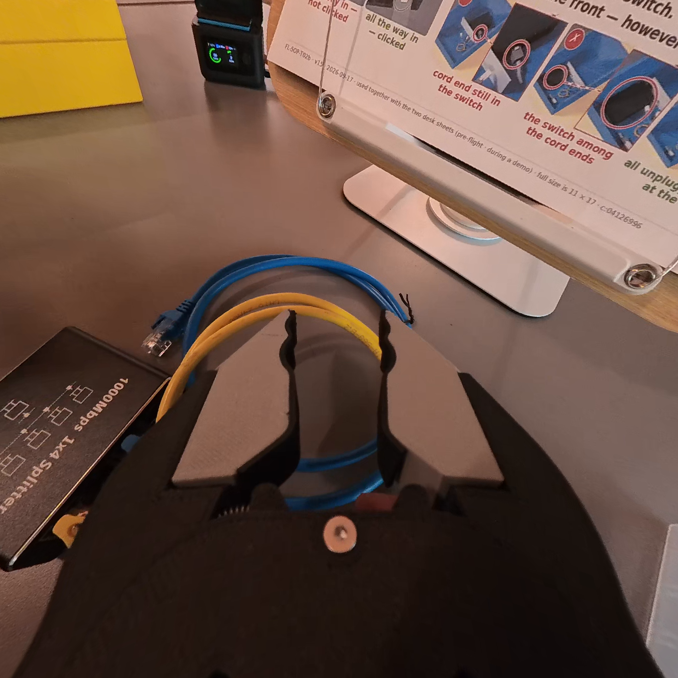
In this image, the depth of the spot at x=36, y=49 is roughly 9in.
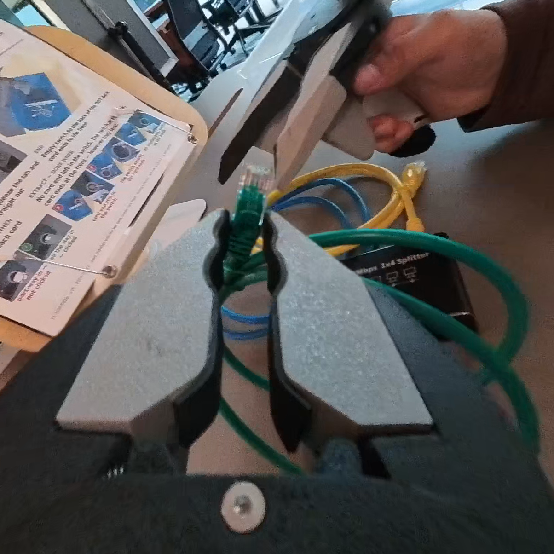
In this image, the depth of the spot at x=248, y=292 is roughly 14in.
